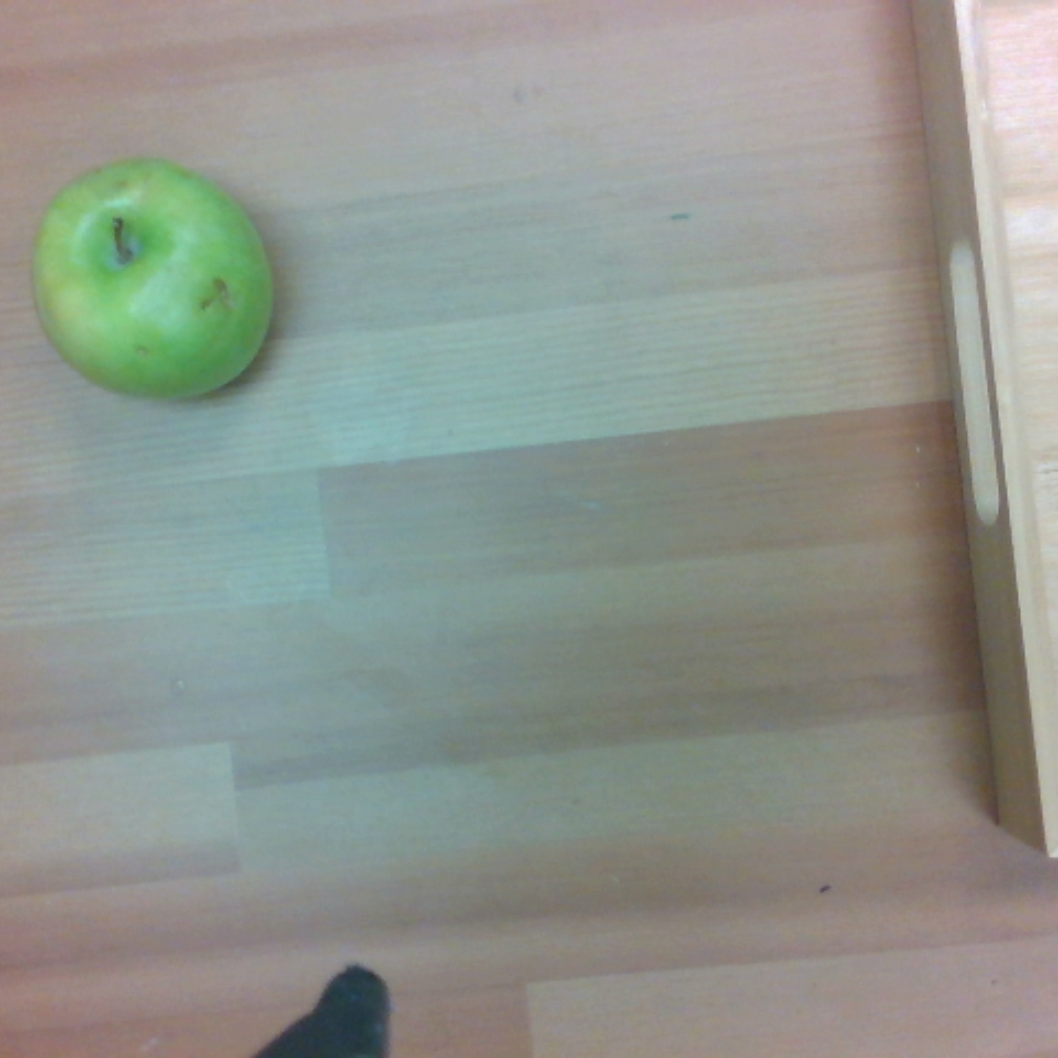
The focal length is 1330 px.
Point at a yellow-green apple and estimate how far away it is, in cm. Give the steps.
Location: (153, 281)
Endpoints: (34, 278), (272, 278)
Span in the image = 272 - 34 = 238 px
True span ≈ 7.0 cm
Distance = focal length × true span / span in the image = 1330 × 7.0 / 238 = 39.1 cm
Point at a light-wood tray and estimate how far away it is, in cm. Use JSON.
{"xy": [979, 439], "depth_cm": 41.6}
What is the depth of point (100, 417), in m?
0.45
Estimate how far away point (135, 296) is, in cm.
38.7
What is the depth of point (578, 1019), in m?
0.43
